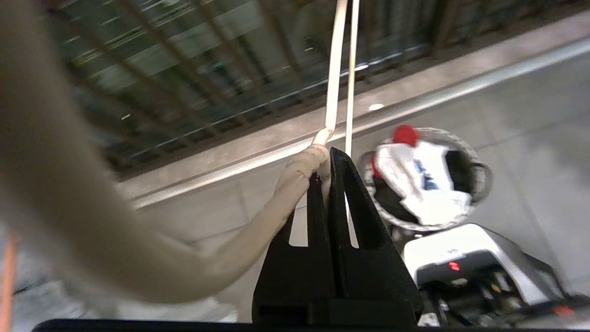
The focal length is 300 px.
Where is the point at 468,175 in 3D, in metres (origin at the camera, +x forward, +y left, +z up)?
(0.961, -0.561, -0.021)

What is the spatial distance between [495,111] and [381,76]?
1.734 feet

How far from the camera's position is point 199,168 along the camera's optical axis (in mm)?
1262

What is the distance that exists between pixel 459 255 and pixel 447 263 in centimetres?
4.6

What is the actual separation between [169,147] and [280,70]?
1.952 ft

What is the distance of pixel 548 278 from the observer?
3.142 feet

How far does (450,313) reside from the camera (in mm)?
1013

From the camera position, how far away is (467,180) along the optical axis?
0.96 meters

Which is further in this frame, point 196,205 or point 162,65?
point 196,205

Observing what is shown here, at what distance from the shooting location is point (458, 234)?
1011 millimetres

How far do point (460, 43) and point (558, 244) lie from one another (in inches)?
33.10

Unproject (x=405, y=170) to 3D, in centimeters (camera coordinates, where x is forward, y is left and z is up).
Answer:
(96.4, -35.7, -0.6)

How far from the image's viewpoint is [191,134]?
4.077ft

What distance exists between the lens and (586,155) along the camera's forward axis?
113.5cm

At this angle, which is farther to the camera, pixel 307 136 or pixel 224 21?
pixel 307 136

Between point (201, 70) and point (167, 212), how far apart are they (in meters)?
0.83

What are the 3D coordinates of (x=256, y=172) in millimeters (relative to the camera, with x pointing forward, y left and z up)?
(1408, 179, -17)

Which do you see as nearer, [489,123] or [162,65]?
[162,65]

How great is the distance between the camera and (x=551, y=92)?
47.49 inches

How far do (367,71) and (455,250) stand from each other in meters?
0.71

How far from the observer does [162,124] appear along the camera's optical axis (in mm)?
1134
